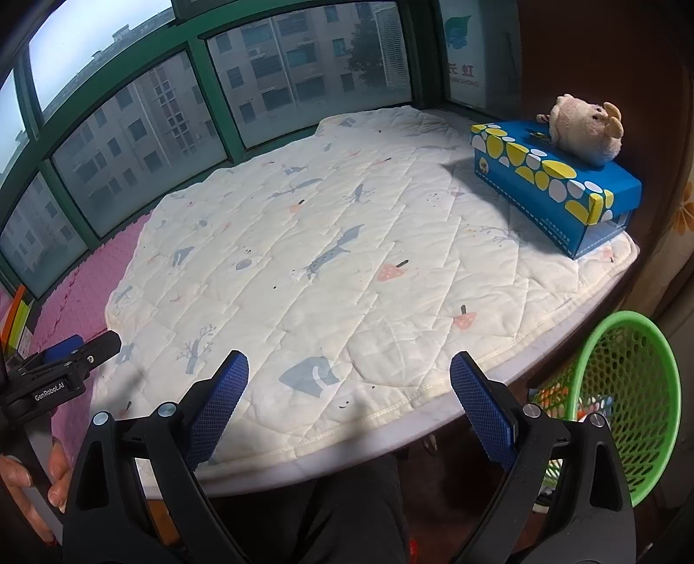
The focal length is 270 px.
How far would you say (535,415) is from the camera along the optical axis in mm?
60

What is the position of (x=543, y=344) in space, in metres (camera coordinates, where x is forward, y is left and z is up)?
(0.188, -0.175, -0.058)

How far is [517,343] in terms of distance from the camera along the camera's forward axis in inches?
7.55

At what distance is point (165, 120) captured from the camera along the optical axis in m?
0.51

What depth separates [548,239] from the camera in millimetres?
252

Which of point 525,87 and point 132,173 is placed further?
point 132,173

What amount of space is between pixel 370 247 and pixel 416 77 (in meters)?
0.71

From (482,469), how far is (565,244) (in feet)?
2.08

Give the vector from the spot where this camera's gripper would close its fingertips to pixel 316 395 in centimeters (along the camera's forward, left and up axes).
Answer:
(7.3, 2.7, -5.7)

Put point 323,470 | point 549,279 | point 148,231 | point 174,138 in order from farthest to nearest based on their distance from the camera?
point 174,138 → point 148,231 → point 549,279 → point 323,470

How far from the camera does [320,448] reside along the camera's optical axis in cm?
17.4

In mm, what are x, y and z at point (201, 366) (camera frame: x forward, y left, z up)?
(243, 157, -92)

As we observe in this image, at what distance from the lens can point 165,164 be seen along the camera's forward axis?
59.5cm

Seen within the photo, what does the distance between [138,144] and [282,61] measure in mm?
470

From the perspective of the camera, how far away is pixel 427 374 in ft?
0.64

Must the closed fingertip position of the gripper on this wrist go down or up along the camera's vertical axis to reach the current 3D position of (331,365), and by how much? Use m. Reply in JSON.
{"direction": "down", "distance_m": 0.036}

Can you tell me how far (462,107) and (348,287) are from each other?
0.73 metres

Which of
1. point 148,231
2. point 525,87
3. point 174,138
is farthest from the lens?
point 174,138

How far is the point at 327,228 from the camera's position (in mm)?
351

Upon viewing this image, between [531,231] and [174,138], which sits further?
[174,138]

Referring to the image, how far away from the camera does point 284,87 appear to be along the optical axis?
0.58 meters

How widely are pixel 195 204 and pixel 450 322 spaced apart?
57.9cm

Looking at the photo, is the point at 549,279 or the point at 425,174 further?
the point at 425,174

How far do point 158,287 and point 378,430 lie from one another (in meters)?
0.38

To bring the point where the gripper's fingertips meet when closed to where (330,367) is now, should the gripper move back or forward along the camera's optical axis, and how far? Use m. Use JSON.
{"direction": "forward", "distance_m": 0.089}

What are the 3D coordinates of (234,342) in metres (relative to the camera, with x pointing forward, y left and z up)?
(0.257, 0.121, -0.065)

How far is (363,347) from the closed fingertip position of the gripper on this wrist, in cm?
9.7
